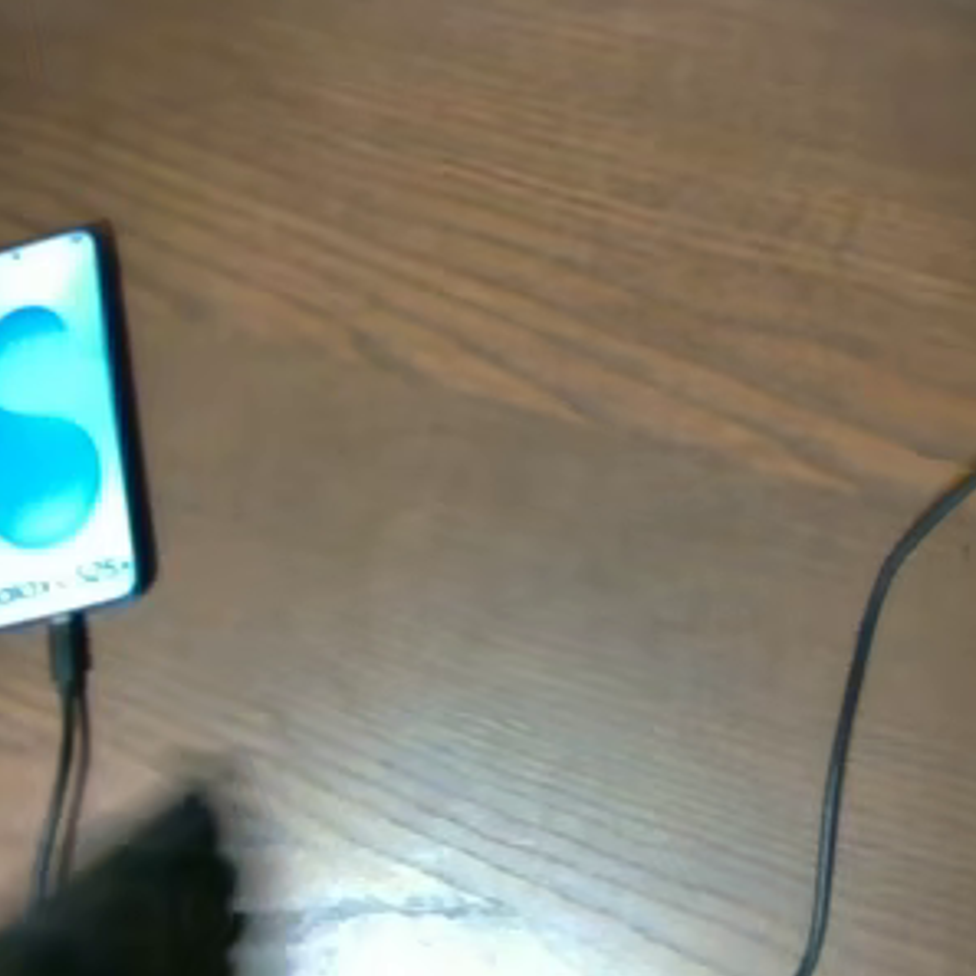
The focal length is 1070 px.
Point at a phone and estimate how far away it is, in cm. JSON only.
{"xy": [57, 557], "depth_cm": 41.9}
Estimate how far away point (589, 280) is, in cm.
42.0
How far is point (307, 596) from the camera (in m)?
0.413
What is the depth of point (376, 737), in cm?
40.1
